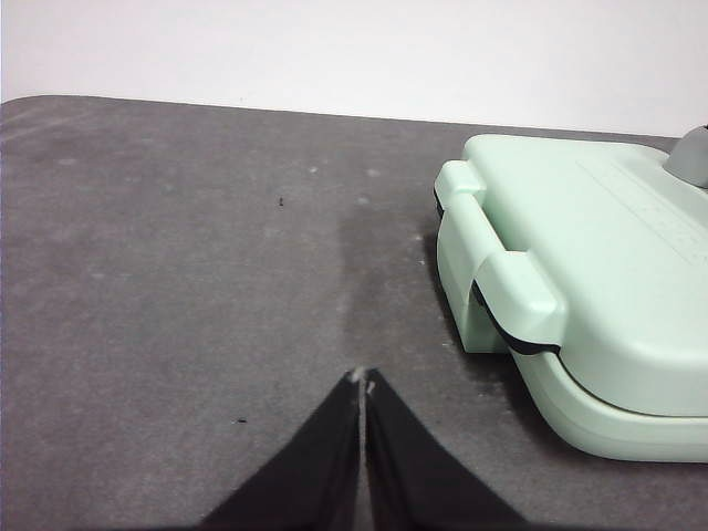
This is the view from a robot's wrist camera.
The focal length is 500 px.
Measure how far the point at (358, 249) and the point at (612, 135) are from each other.
1. 36.6 inches
2. 20.0 inches
-> 2
Given the point at (358, 249) and the point at (212, 139), return the one closer to the camera.
1. the point at (212, 139)
2. the point at (358, 249)
-> 2
In this picture, how far from the camera is the point at (429, 62)?
1. 12.4 inches
2. 8.6 inches
3. 26.3 inches
4. 18.1 inches
-> 3
Estimate the depth separation of the point at (612, 135) relative to the point at (18, 306).
1. 29.8 inches
2. 16.1 inches
-> 2
What distance separates the point at (176, 437) from the camera?
1. 9.5 inches
2. 6.5 inches
-> 1
How far does the camera sit from the point at (655, 395)?
1. 11.6 inches
2. 25.2 inches
3. 17.1 inches
4. 7.8 inches
-> 4
